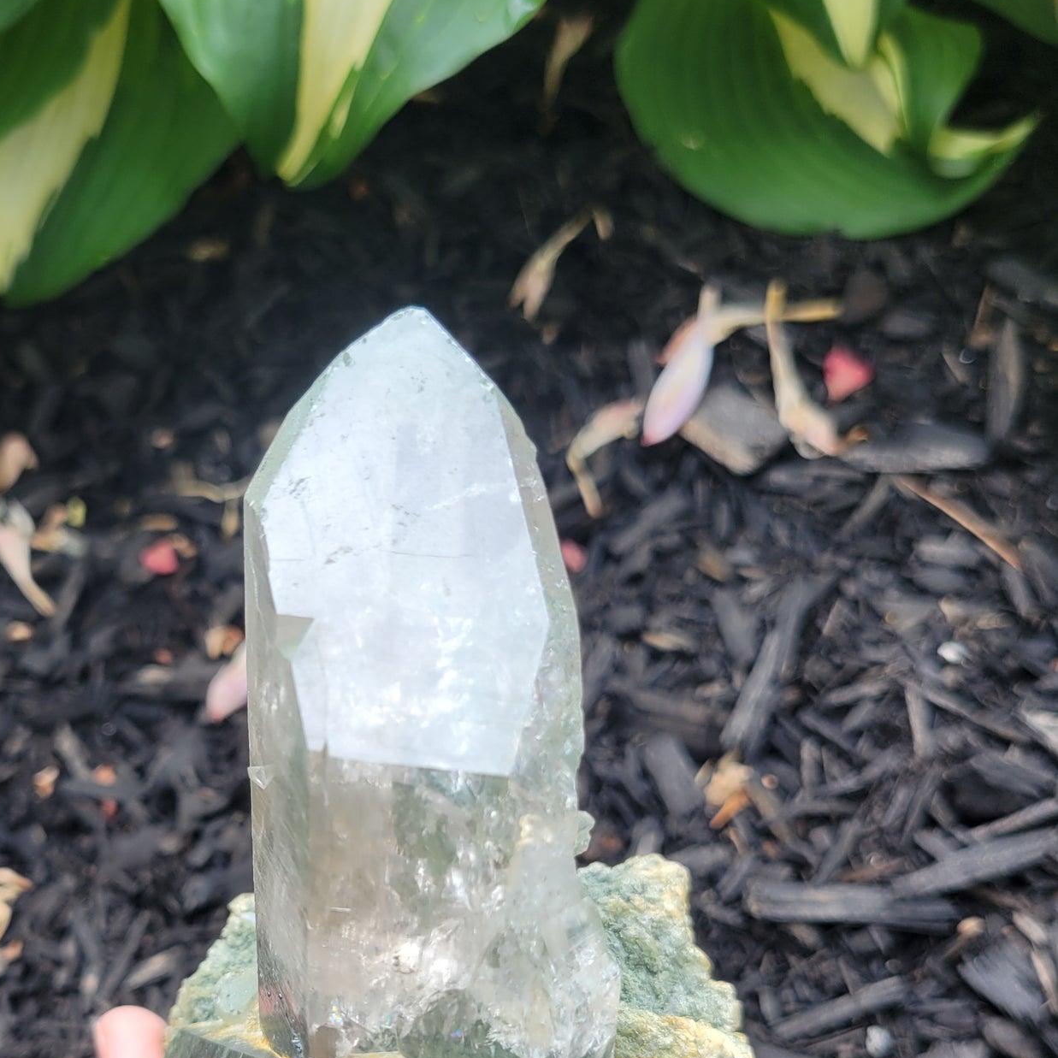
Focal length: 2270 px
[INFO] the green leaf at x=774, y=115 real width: 84 mm.
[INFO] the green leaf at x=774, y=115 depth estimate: 515 mm.
